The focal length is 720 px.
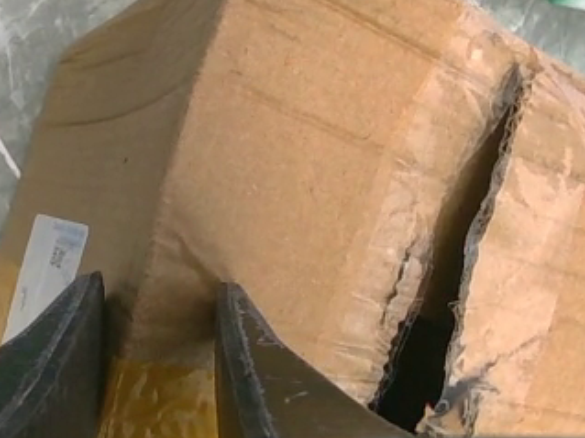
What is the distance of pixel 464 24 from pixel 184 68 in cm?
6.9

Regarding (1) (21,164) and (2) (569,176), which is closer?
(2) (569,176)

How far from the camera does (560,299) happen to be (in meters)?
0.20

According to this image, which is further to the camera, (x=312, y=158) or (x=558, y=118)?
(x=558, y=118)

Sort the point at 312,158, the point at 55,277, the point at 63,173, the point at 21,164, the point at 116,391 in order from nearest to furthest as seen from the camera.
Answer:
the point at 116,391 < the point at 312,158 < the point at 55,277 < the point at 63,173 < the point at 21,164

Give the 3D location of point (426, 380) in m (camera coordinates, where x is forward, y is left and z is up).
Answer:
(0.181, -0.032, -0.039)

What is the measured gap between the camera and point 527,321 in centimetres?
19.2

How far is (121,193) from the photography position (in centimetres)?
15.4

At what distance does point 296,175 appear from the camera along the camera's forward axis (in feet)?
0.51

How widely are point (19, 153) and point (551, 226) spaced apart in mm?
205

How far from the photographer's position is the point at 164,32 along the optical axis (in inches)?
6.51

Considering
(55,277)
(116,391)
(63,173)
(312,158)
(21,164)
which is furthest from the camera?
(21,164)

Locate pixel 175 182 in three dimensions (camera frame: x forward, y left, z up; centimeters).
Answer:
(13.7, 2.3, 0.7)

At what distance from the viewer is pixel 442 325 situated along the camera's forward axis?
0.600 ft

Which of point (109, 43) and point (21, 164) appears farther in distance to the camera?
point (21, 164)

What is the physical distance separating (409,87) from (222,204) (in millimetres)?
54

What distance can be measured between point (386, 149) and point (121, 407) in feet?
0.27

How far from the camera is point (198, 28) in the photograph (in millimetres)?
146

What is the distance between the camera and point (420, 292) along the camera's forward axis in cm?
17.8

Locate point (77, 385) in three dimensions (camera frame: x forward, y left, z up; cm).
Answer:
(10.4, 3.2, -2.5)

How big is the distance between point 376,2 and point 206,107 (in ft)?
0.15

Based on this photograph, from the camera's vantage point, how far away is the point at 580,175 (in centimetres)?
19.4

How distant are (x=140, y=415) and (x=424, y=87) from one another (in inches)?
3.79
